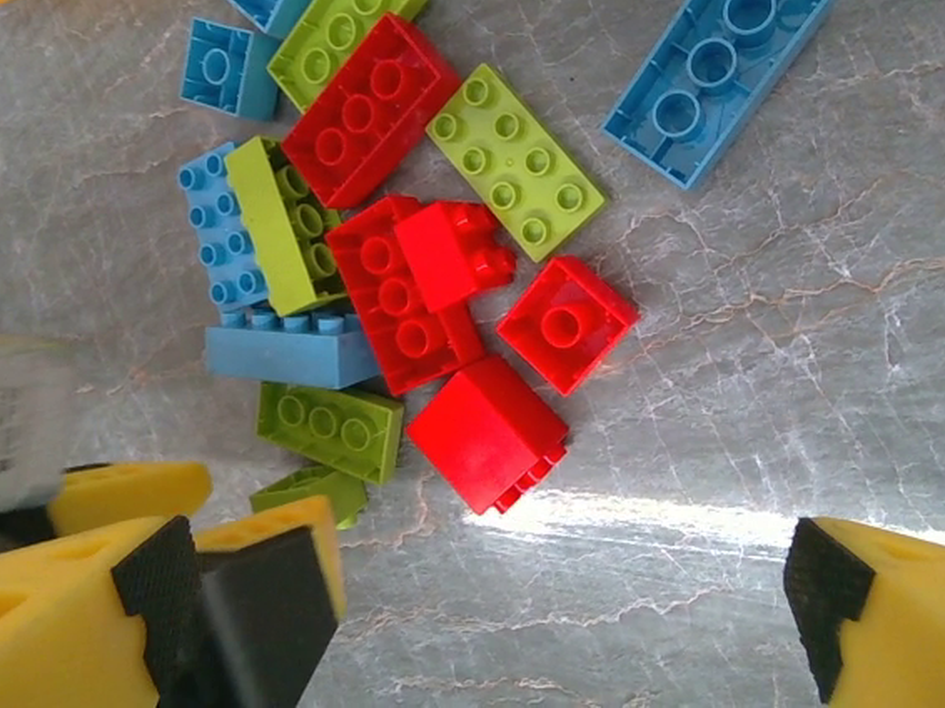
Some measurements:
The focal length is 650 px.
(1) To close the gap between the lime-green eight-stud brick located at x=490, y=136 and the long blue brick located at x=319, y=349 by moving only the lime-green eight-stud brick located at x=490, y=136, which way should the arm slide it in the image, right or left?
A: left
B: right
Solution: A
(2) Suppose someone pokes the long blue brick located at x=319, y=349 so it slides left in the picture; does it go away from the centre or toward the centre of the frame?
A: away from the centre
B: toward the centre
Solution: A
